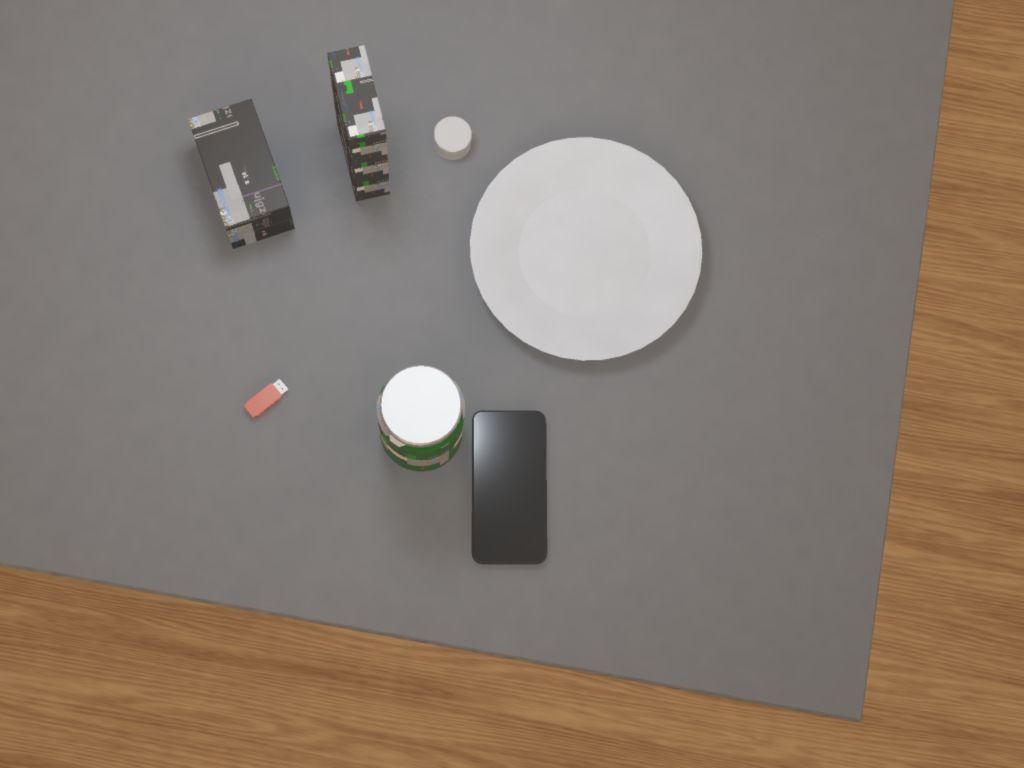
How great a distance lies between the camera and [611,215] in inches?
74.06

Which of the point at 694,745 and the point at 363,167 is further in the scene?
the point at 694,745

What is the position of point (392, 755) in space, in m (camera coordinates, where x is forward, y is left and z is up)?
(2.390, 0.162, -0.505)

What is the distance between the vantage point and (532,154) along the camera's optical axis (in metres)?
1.873

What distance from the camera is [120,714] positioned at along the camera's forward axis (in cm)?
238.5

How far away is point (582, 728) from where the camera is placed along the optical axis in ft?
7.906

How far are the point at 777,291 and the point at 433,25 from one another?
474 mm

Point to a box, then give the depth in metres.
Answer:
[242, 173], 1.796 metres

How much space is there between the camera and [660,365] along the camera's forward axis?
1851 mm

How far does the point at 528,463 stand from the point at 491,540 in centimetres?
8.9

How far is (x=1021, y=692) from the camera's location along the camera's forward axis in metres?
2.449

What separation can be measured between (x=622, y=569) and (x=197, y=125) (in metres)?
0.630

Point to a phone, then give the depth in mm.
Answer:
(509, 487), 1807 mm

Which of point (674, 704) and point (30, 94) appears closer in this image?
point (30, 94)

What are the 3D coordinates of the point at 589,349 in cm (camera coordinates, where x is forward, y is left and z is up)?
(183.2, -8.1, 3.6)

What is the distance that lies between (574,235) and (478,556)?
0.359 metres

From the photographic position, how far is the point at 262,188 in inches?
70.60

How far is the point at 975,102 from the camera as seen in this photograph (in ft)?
8.666

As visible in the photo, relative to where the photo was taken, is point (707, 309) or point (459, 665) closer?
point (707, 309)
